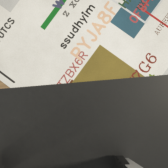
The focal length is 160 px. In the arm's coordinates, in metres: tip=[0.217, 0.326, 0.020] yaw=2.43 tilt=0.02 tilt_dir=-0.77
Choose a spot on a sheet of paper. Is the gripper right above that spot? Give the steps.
Sheet of paper: at (74, 40)
Going straight down, the gripper lands at: (57, 163)
Error right in the image ~ 0.016 m
Error up in the image ~ 0.100 m
Image right, in the arm's axes = (cos(yaw), sin(yaw)) = (cos(2.43), sin(2.43)) = (-0.757, 0.653)
Image up, in the arm's axes = (-sin(yaw), cos(yaw)) = (-0.653, -0.757)
Move = error right * image right + error up * image up = 0.016 * (-0.757, 0.653) + 0.100 * (-0.653, -0.757) = (-0.077, -0.065) m
Target = tip + move = (0.217, 0.326) + (-0.077, -0.065) = (0.140, 0.261) m
Distance to move = sqrt((-0.077)**2 + (-0.065)**2) = 0.101 m
Lined up (within 0.02 m)? 0.101 >= 0.02, so no
